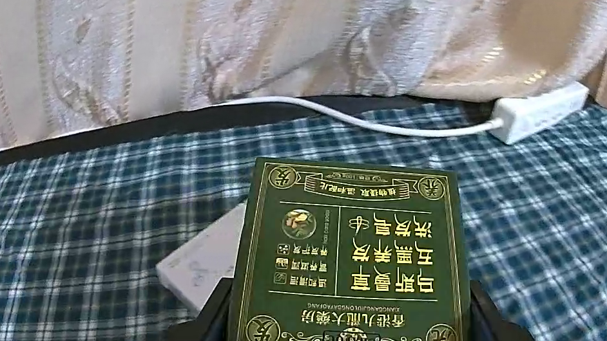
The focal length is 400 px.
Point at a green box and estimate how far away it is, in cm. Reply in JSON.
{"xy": [352, 277], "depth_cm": 10.4}
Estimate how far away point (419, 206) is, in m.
0.12
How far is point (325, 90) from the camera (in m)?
0.44
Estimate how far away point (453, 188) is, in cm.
12.3
